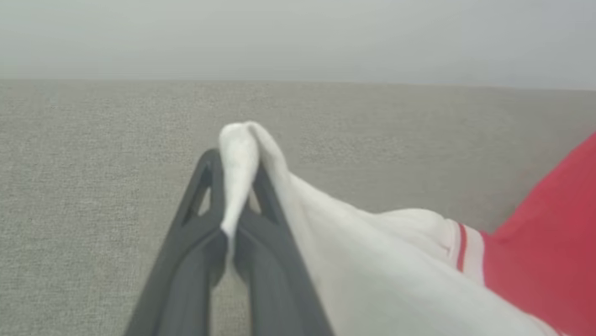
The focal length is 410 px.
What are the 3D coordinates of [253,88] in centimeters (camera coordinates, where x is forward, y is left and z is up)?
(42.8, 4.7, 8.4)

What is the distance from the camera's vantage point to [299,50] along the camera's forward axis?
0.61 m

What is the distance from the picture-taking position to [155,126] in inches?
13.26

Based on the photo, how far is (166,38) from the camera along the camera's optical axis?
547mm

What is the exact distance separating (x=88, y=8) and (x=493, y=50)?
0.62m

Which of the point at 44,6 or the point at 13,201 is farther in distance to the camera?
the point at 44,6

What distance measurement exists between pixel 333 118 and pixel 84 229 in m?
0.24

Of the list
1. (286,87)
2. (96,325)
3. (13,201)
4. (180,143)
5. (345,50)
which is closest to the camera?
(96,325)

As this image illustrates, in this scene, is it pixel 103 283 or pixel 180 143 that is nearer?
pixel 103 283

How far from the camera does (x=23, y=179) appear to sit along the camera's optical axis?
262 millimetres

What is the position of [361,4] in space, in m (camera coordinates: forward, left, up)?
(0.588, -0.090, 0.235)

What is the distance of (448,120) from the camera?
423mm

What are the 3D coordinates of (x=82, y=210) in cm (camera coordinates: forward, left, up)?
(25.2, 13.8, -2.8)

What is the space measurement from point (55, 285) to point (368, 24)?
1.772 feet

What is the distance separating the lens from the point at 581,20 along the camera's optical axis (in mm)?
696

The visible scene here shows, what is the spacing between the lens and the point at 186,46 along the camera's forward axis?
0.56 m

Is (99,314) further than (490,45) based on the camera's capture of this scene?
No

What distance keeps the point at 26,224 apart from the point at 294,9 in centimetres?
45.2

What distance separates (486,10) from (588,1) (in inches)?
7.00

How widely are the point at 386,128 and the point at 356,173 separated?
0.09 meters

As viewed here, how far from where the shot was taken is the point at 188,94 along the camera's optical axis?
394mm

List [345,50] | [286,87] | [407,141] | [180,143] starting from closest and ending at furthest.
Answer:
[180,143], [407,141], [286,87], [345,50]

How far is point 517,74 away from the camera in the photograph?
0.74 meters
